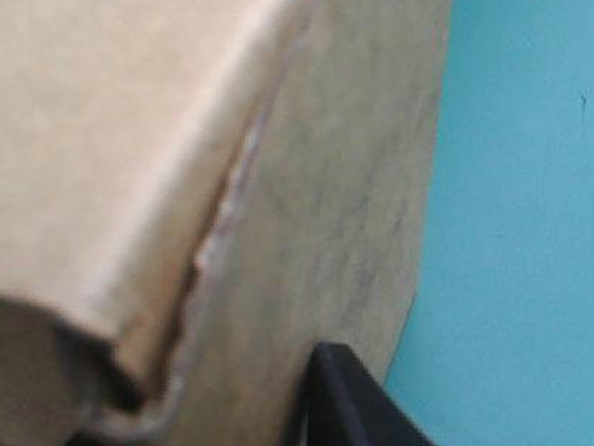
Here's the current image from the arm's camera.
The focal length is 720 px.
To center on the box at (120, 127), the arm must translate left.
In camera coordinates, the box has a depth of 6 cm.
